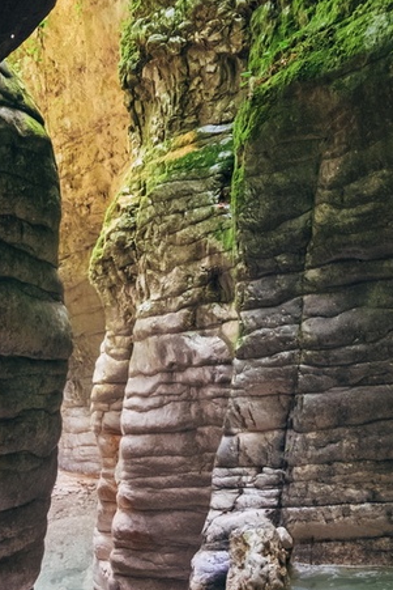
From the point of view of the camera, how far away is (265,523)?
20.8 feet

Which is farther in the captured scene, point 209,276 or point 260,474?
point 209,276

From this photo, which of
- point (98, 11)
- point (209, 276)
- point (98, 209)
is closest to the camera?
point (209, 276)

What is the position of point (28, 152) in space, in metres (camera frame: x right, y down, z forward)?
(-1.15, -0.98, 5.21)

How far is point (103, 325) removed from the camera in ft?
58.7

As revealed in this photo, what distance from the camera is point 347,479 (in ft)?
20.2

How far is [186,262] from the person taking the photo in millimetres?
8471

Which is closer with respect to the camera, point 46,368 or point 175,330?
point 46,368

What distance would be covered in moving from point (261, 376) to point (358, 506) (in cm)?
131

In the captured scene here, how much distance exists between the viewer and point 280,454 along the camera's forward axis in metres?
6.63

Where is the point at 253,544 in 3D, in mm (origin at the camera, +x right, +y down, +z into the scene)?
(419, 1718, 5908)

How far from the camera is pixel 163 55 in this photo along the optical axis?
31.7 ft

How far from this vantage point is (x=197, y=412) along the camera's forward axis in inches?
317

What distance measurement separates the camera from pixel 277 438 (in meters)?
6.67

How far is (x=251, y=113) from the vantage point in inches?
280

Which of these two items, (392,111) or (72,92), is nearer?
(392,111)

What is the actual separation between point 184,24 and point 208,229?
2846 mm

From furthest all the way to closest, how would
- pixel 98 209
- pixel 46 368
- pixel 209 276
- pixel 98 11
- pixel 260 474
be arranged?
pixel 98 209 → pixel 98 11 → pixel 209 276 → pixel 260 474 → pixel 46 368

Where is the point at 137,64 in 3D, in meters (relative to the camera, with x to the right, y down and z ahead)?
(-0.81, -3.14, 10.22)

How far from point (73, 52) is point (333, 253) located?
417 inches

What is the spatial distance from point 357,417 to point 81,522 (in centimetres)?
1026

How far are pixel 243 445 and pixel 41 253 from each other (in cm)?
257

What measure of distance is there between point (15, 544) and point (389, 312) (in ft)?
10.1
